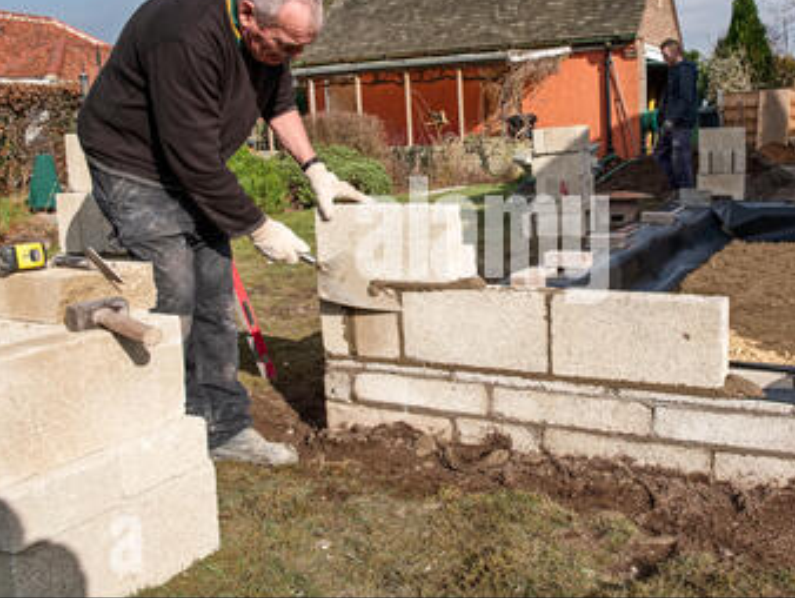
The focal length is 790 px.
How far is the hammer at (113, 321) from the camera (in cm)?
203.1
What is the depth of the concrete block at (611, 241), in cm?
521.9
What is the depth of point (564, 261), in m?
4.371
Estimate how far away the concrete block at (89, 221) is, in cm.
351.6
